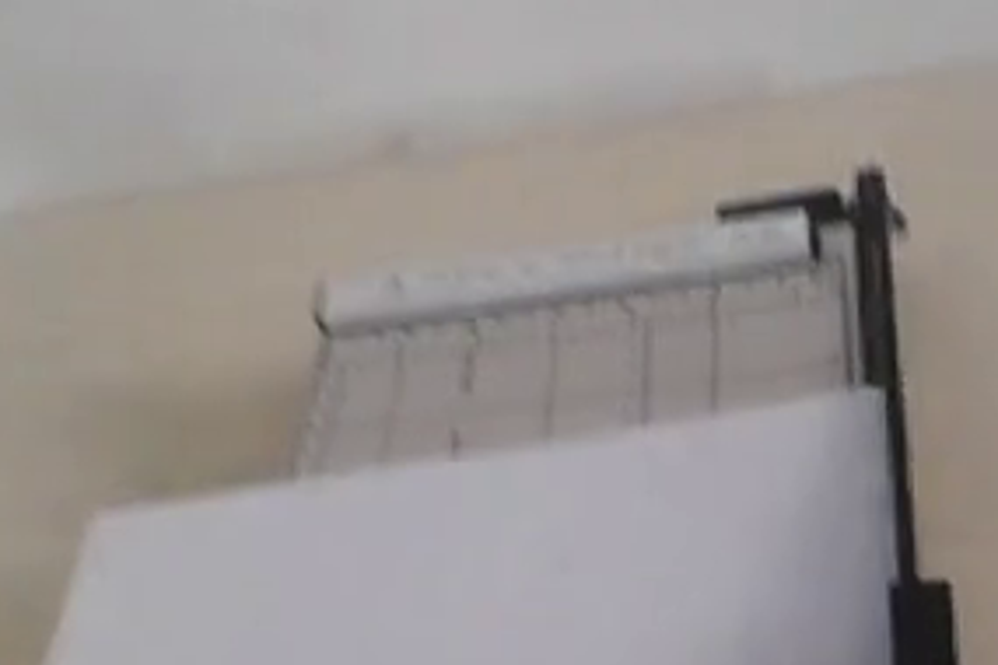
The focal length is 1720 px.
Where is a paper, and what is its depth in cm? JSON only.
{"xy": [709, 558], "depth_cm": 46.4}
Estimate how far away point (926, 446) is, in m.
0.528
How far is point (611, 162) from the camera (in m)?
0.679
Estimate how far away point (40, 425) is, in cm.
64.8
